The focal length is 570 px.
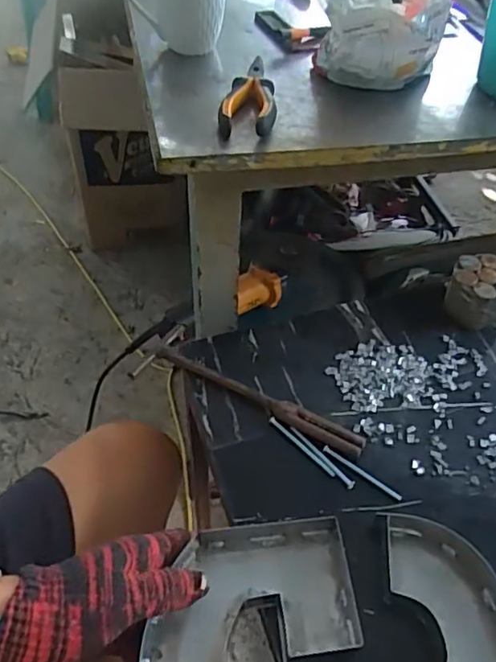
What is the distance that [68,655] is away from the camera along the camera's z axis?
1.196ft

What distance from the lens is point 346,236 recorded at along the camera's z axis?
131.0cm

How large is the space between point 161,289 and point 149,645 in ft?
3.74

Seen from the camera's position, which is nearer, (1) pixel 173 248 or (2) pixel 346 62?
(2) pixel 346 62

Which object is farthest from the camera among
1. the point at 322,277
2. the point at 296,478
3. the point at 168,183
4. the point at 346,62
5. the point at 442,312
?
the point at 168,183

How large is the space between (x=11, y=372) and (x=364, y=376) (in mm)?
966

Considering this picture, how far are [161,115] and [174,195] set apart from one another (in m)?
0.84

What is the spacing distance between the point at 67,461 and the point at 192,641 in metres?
0.23

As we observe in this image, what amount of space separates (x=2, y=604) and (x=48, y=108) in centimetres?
184.0

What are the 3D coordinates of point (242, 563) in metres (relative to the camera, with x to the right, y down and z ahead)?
(-0.003, 0.177, 0.451)

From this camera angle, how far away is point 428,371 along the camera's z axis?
57.4 centimetres

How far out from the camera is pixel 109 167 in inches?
53.10

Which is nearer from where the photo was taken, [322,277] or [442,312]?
[442,312]

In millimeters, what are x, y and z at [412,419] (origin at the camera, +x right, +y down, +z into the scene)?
(156, 83, 539)

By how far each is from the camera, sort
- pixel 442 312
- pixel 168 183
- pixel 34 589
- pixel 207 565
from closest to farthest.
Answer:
1. pixel 34 589
2. pixel 207 565
3. pixel 442 312
4. pixel 168 183

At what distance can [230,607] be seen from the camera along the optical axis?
431 mm

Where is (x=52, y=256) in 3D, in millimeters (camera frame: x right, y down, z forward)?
(-502, -193, 1517)

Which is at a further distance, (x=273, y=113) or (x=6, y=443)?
(x=6, y=443)

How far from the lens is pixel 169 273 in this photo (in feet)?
4.89

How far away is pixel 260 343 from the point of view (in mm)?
594

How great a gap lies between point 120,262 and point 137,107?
0.47 meters

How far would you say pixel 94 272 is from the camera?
1536 mm

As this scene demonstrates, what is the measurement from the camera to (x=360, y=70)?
0.58 m
